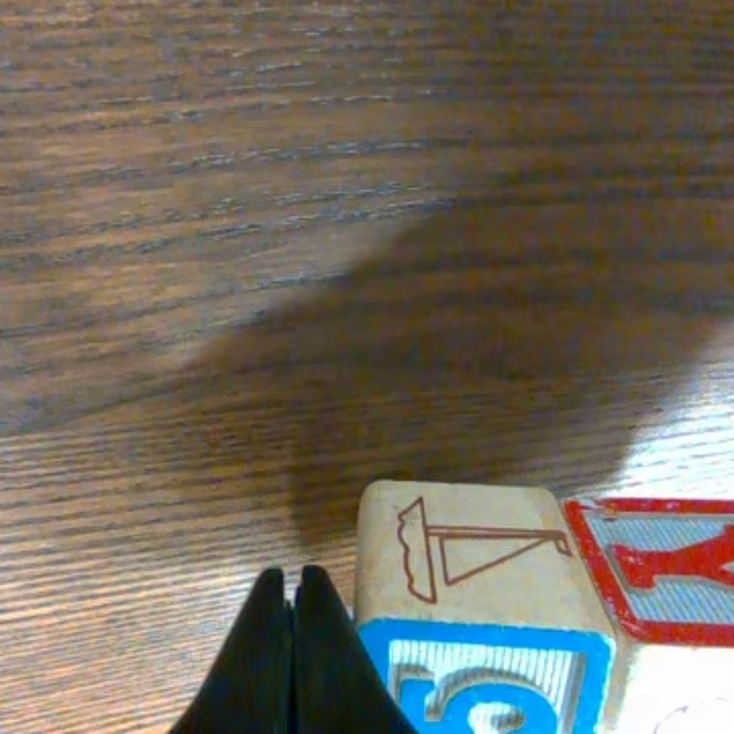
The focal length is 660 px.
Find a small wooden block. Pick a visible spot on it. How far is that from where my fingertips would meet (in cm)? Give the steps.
Where the fingertips would meet: pixel (295, 603), depth ≈ 9.5 cm
Small wooden block: pixel (478, 610), depth ≈ 7.9 cm
Forward = object depth - fingertip depth = 7.9 - 9.5 = -1.6 cm
Right of the fingertips ≈ 2.2 cm
Down from the fingertips ≈ -0.5 cm
Straight-line distance = sqrt(forward^2 + right^2 + down^2) = sqrt((-1.6)^2 + 2.2^2 + (-0.5)^2) = 2.8 cm
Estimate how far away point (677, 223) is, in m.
0.107
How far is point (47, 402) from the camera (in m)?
0.088
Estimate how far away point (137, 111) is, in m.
0.079
